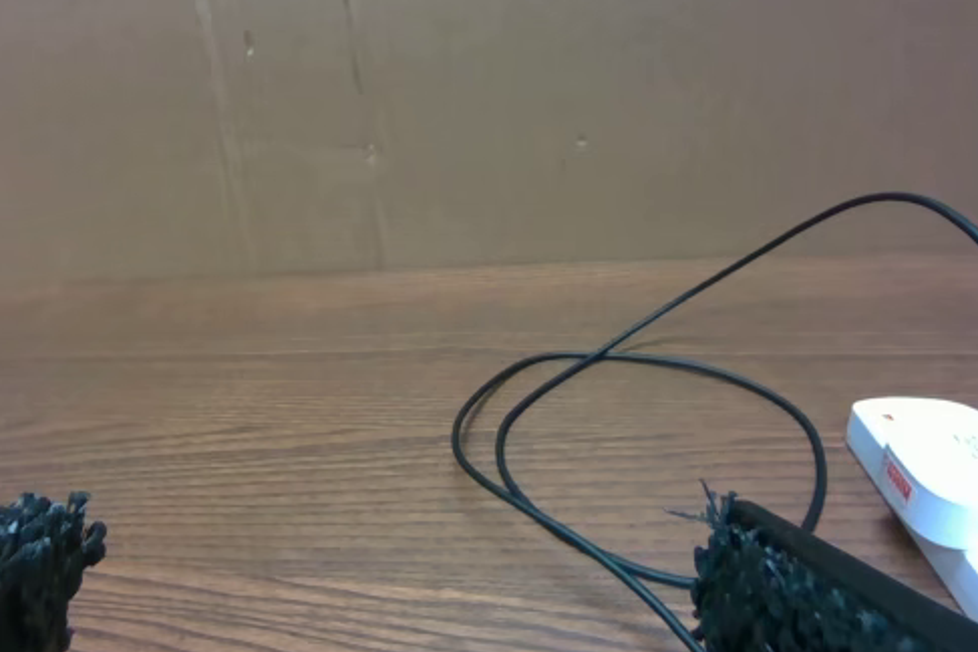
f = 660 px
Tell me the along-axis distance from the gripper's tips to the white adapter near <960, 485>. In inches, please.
About 5.0 inches, forward only.
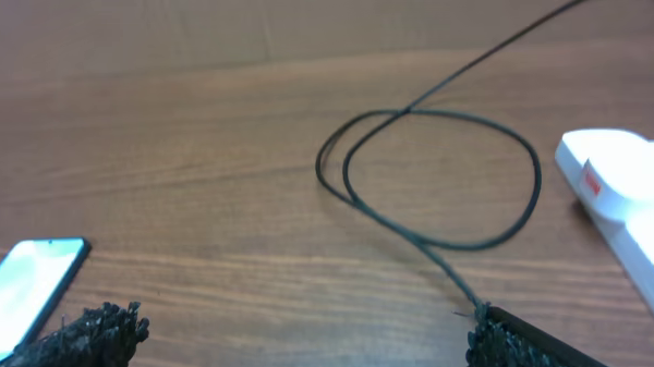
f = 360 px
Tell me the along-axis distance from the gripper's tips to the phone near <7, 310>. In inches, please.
About 5.4 inches, forward only.
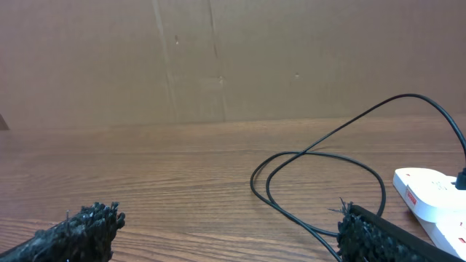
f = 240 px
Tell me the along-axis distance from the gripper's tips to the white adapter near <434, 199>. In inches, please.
About 5.1 inches, forward only.
